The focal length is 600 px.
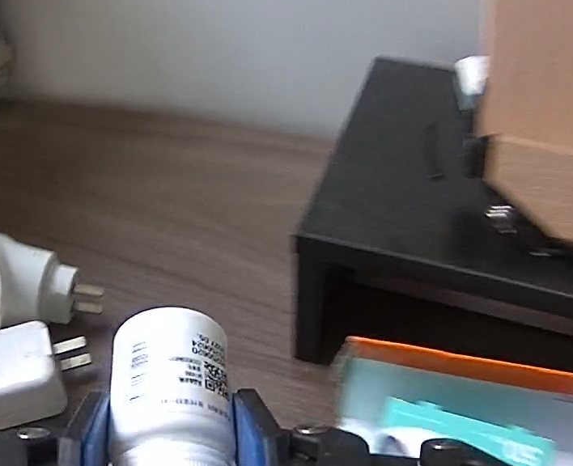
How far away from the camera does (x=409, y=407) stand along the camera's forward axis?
0.225 metres

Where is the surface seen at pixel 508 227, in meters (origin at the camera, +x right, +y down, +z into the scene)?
(0.091, -0.003, 0.234)

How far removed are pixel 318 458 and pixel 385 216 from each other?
17.0 centimetres

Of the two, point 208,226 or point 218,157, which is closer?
point 208,226

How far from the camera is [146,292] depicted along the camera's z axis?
32.2 cm

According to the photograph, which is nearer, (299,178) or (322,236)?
(322,236)

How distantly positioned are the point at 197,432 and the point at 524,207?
16.5 centimetres

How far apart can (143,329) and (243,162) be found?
29.5 centimetres

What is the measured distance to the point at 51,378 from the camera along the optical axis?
0.242 meters

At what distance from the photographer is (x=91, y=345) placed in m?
0.291

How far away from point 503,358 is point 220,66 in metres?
0.298

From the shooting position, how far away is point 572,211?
0.724 feet

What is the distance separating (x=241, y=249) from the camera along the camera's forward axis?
350 mm

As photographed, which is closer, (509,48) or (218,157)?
(509,48)

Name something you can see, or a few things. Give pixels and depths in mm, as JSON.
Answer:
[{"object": "white bottle", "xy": [170, 423], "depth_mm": 115}, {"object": "white cube charger", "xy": [16, 372], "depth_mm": 240}]

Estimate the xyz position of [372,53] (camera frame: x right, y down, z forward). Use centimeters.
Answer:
(6.3, -12.5, 41.0)

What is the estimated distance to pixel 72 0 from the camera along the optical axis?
0.453 m

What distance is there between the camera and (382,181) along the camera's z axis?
27.0cm
